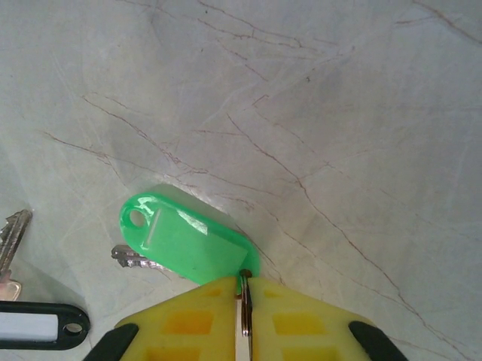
Input: How far off are the gripper fingertips from the black key at (38, 326)?
Output: Close to 8.8 cm.
Input: In this wrist-cam shot, is the green key at (189, 244) on the left or the right side of the fingers?
Output: Hmm, left.
